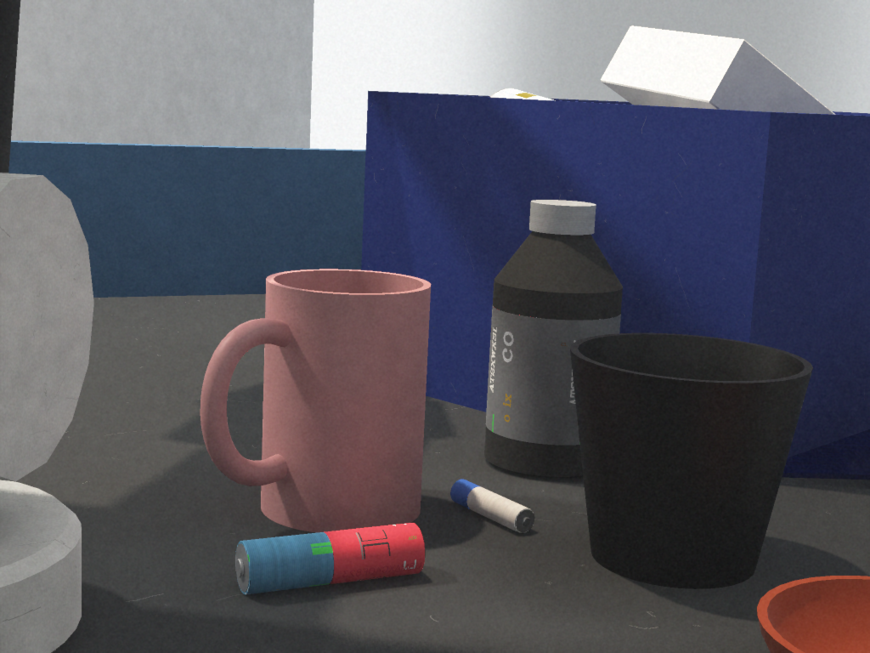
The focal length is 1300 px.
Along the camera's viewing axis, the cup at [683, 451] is 0.45m out.
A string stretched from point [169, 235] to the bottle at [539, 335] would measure 0.55m.
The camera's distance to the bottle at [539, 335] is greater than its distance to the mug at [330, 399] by 0.08m.
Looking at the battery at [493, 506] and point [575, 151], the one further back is point [575, 151].
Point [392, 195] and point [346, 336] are 0.26m apart.
